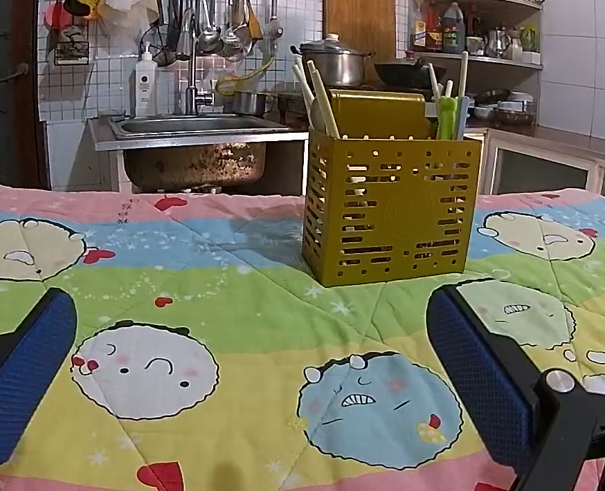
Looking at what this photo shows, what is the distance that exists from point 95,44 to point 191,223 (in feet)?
4.195

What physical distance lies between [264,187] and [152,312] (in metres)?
1.144

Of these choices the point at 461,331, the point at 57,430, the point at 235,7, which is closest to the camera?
the point at 461,331

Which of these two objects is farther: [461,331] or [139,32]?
[139,32]

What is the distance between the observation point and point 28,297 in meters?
0.292

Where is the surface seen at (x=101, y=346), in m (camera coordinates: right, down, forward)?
(-0.132, 0.073, 0.261)

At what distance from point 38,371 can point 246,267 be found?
11.95 inches

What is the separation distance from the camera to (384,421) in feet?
0.741

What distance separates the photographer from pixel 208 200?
0.533 metres

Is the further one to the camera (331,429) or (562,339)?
(562,339)

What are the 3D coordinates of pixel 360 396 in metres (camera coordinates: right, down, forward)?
(0.036, 0.092, 0.246)

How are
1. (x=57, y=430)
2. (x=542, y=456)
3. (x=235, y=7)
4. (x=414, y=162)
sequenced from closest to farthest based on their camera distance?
(x=542, y=456), (x=57, y=430), (x=414, y=162), (x=235, y=7)

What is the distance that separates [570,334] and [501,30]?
2084 millimetres

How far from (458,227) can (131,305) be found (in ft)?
0.979

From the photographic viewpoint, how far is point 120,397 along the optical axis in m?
0.222

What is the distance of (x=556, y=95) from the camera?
184.6cm

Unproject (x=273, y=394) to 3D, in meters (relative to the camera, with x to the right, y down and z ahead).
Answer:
(-0.015, 0.089, 0.244)

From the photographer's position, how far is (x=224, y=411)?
8.95 inches

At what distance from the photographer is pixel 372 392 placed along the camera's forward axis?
0.816 feet

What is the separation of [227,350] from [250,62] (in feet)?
5.154

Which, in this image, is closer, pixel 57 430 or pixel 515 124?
pixel 57 430

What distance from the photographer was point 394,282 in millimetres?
384

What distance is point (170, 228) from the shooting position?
0.453 metres
